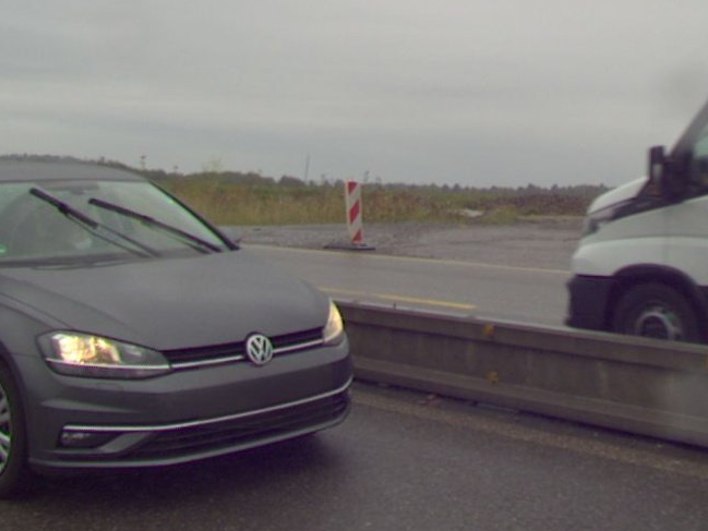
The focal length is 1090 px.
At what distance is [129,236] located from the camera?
702 cm

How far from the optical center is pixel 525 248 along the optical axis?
2010 cm

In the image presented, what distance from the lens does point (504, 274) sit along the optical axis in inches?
586

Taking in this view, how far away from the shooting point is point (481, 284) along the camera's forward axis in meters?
13.6

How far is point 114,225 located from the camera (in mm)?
7143

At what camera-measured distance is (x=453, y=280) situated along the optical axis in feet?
45.5
